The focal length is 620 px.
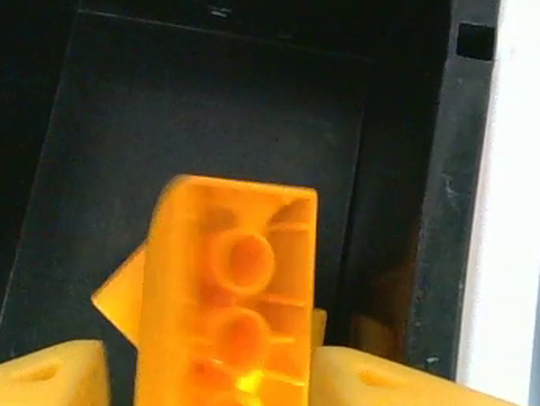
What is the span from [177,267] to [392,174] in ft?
0.179

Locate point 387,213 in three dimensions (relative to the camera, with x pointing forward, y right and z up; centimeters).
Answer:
(14.5, 2.6, -0.2)

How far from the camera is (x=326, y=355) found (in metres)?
0.089

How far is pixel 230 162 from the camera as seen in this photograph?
19.1cm

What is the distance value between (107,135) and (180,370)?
0.094 metres

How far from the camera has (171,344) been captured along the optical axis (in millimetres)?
123

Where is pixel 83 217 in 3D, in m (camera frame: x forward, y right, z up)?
(0.187, -0.058, -0.004)

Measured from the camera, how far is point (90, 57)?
19.3 centimetres

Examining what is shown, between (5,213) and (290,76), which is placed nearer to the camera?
(5,213)

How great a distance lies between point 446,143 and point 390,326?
1.48 inches

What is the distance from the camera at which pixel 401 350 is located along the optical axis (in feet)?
0.384

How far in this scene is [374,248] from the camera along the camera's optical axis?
0.152 m

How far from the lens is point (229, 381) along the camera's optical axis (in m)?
0.122

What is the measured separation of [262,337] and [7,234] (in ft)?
0.302

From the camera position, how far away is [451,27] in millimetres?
122

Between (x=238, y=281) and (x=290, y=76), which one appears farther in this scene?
(x=290, y=76)

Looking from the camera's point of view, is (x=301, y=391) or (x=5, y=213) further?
(x=5, y=213)
